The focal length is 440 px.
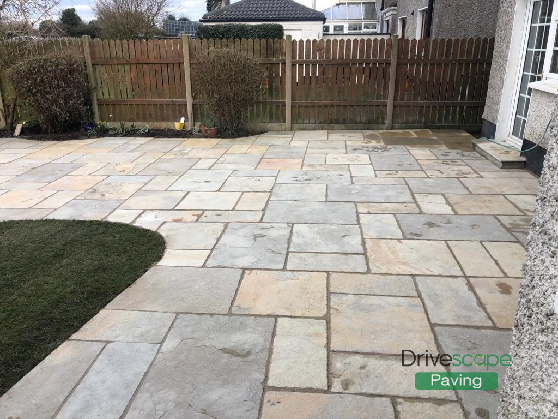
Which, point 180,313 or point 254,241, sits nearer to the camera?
point 180,313

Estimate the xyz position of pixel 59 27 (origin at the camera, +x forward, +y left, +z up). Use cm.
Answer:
(883, 444, 368)

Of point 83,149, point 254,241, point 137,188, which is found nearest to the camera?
point 254,241

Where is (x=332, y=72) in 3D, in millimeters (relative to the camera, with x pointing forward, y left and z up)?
(7984, -979, 2501)

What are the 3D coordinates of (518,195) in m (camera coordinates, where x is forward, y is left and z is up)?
(4.63, -2.54, 0.15)

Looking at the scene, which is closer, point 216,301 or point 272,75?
point 216,301

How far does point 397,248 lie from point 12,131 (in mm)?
8092

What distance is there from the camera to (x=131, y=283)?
9.86 feet

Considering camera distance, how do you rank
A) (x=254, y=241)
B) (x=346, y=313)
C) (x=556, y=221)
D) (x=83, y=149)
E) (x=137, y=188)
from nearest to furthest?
(x=556, y=221) < (x=346, y=313) < (x=254, y=241) < (x=137, y=188) < (x=83, y=149)

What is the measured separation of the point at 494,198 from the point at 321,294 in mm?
2680

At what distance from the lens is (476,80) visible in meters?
7.78

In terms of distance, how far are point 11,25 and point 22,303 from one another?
7.19m

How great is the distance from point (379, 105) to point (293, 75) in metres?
1.69

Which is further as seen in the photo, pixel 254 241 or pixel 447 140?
pixel 447 140

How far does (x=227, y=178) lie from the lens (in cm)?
544

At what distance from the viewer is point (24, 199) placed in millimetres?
4746

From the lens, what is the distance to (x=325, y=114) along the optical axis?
829cm

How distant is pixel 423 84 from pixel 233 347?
696 cm

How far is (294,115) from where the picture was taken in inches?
328

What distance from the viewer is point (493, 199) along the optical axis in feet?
14.9

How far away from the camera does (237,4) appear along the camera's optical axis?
19969 millimetres

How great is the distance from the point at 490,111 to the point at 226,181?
449 centimetres

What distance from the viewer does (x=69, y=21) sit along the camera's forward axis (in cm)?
2367
